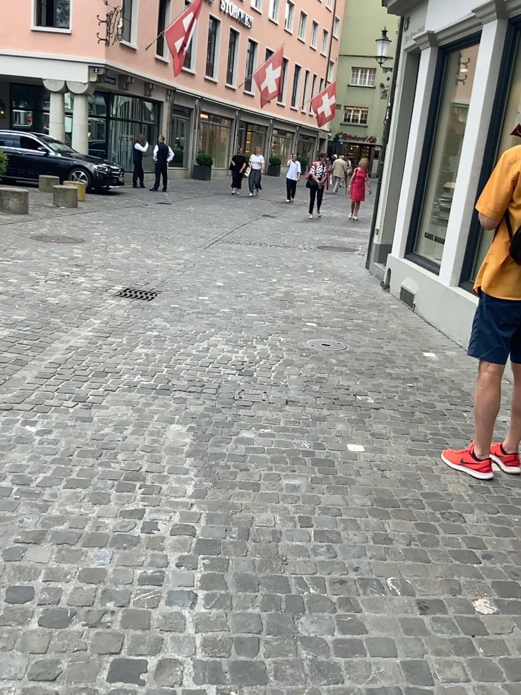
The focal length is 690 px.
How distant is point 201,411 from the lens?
12.4 feet

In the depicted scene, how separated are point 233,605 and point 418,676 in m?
0.59

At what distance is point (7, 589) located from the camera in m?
2.13

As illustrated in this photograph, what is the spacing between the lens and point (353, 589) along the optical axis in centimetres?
228

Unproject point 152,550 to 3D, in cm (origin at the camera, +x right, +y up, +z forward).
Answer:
(-38, -71, 241)

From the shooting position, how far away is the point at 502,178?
2.94m

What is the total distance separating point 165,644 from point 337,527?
913mm

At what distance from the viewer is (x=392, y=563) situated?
8.00ft

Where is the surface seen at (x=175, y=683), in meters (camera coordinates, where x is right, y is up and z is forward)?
(-0.22, -0.89, 1.81)

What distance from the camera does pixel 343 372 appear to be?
15.2ft

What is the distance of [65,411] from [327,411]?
143cm

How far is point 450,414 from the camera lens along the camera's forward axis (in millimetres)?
4020

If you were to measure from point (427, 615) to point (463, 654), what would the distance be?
184mm

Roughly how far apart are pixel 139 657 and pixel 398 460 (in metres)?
1.77

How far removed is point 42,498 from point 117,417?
937mm

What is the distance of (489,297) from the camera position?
121 inches

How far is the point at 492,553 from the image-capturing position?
2.55 meters

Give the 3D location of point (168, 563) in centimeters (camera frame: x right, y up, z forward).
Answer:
(-31, -74, 235)
